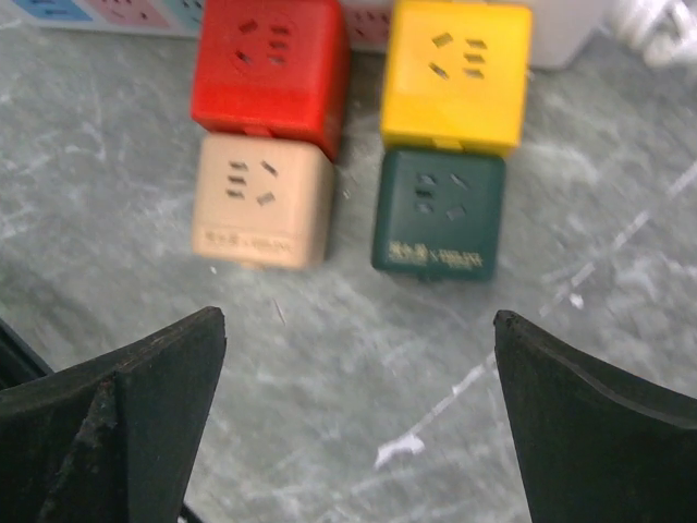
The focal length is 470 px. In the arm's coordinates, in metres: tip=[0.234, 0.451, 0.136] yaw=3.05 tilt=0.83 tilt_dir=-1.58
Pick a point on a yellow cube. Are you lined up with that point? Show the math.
Yellow cube: pixel (454, 86)
Going straight down, the gripper lands at: (385, 282)
Offset right in the image ≈ 0.034 m
Offset up in the image ≈ 0.088 m
Image right, in the arm's axes = (cos(yaw), sin(yaw)) = (cos(3.05), sin(3.05)) = (-0.996, 0.091)
Image up, in the arm's axes = (-sin(yaw), cos(yaw)) = (-0.091, -0.996)
Move = offset right × image right + offset up × image up = 0.034 × (-0.996, 0.091) + 0.088 × (-0.091, -0.996) = (-0.042, -0.085) m
Goal = tip + move = (0.234, 0.451) + (-0.042, -0.085) = (0.192, 0.366) m
Distance to move = √((-0.042)² + (-0.085)²) = 0.095 m
Lined up (within 0.02 m)? 0.095 ≥ 0.02, so no
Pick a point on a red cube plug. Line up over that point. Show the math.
Red cube plug: pixel (272, 55)
Going straight down, the gripper lands at: (385, 282)
Offset right in the image ≈ -0.043 m
Offset up in the image ≈ 0.104 m
Image right, in the arm's axes = (cos(yaw), sin(yaw)) = (cos(3.05), sin(3.05)) = (-0.996, 0.091)
Image up, in the arm's axes = (-sin(yaw), cos(yaw)) = (-0.091, -0.996)
Move = offset right × image right + offset up × image up = -0.043 × (-0.996, 0.091) + 0.104 × (-0.091, -0.996) = (0.033, -0.107) m
Goal = tip + move = (0.234, 0.451) + (0.033, -0.107) = (0.267, 0.344) m
Distance to move = √(0.033² + (-0.107)²) = 0.112 m
Lined up before moving (within 0.02 m)? 0.112 ≥ 0.02, so no
